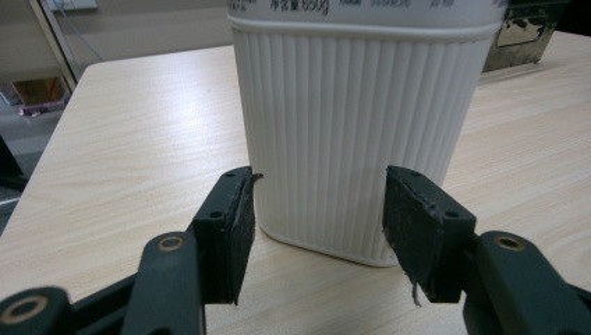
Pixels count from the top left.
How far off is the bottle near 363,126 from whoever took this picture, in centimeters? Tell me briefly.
11.9 centimeters.
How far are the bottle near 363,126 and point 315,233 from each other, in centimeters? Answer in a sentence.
My estimate is 6.7 centimeters.
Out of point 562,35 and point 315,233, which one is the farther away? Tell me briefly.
Farther: point 562,35
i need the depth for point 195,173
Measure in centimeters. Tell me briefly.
23.2 centimeters.
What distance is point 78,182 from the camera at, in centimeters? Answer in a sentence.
I'd say 22.8 centimeters.
